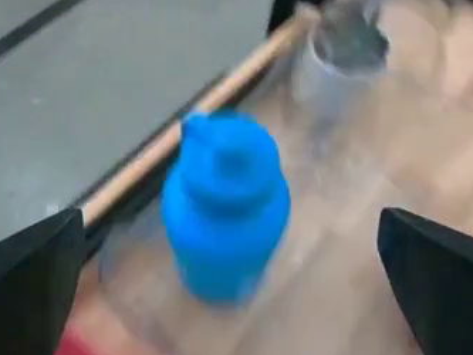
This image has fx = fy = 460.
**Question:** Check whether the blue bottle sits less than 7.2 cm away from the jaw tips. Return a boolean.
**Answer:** false

